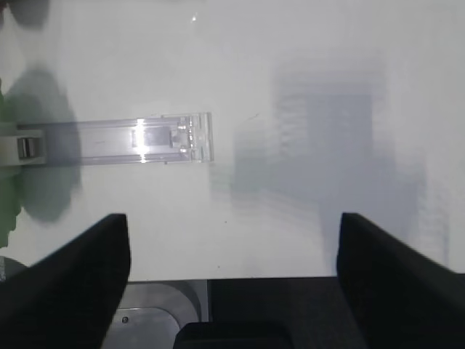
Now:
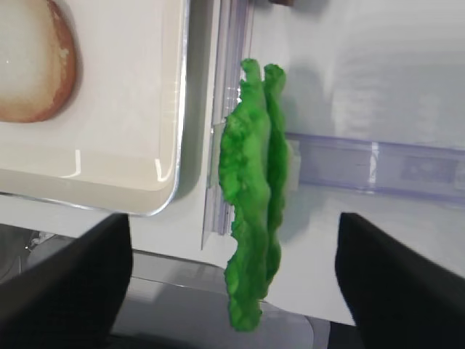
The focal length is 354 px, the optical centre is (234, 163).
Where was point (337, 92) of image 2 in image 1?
[69, 86]
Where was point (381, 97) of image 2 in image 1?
[103, 87]
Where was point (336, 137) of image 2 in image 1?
[76, 123]
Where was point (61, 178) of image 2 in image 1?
out of view
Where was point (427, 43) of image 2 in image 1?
[126, 42]
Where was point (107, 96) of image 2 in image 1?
out of view
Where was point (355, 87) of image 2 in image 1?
[82, 81]
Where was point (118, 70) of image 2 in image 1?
out of view
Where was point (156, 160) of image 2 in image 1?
out of view
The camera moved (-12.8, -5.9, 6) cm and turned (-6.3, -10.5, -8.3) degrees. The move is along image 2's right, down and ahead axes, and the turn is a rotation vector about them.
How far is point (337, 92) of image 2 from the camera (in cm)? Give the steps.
Same point in image 1: (69, 86)
Lens distortion: small
Corrected for the turn = (69, 86) rotated by (6.3, 10.5, 8.3) degrees = (153, 32)
Shift in x = 153 - 337 = -184 px
Pixels from centre = 153 - 234 = -81 px
Depth = (focal length × move right - pixels from centre × move ahead) / shift = (354 × (-12.8) - (-81) × 6) / (-184) = (-4531.2 - (-486)) / (-184) = -4045.2 / (-184) = 22.0 cm
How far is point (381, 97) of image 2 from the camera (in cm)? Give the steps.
Same point in image 1: (103, 87)
Lens distortion: small
Corrected for the turn = (103, 87) rotated by (6.3, 10.5, 8.3) degrees = (184, 36)
Shift in x = 184 - 381 = -197 px
Pixels from centre = 184 - 234 = -50 px
Depth = (focal length × move right - pixels from centre × move ahead) / shift = (354 × (-12.8) - (-50) × 6) / (-197) = (-4531.2 - (-300)) / (-197) = -4231.2 / (-197) = 21.5 cm
